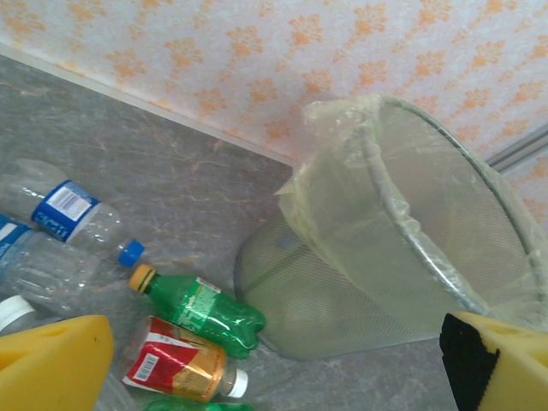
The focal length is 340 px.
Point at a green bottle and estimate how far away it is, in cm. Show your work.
Position in the image: (187, 301)
Edge pixels: (135, 272), (257, 340)
Size in the image = √((257 - 135)² + (340 - 272)²) = 140 px
True size ≈ 15.8 cm
Distance from the camera = focal length × true size / size in the image = 340 × 15.8 / 140 = 38.4 cm
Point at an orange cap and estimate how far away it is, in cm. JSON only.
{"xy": [143, 274], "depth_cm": 37.3}
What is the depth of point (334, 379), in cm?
48.3
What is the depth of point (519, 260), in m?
0.377
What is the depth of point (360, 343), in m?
0.370
